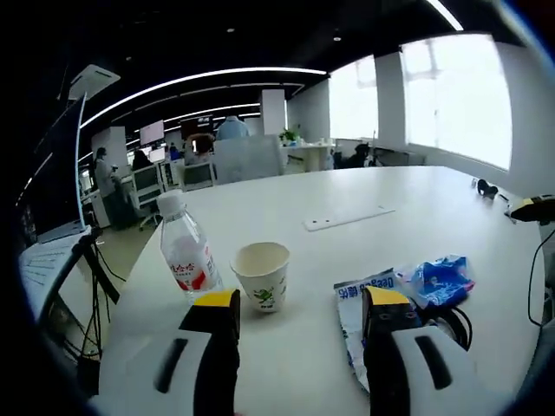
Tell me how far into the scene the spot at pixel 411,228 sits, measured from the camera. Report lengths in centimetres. 40.4 cm.
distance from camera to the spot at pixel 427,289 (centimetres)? 19.9 cm.
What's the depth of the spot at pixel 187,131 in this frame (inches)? 100.0 in.
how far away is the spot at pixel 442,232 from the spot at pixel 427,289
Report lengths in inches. 10.4 in.
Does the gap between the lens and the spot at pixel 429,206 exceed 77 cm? No.
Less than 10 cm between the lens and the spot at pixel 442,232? No.
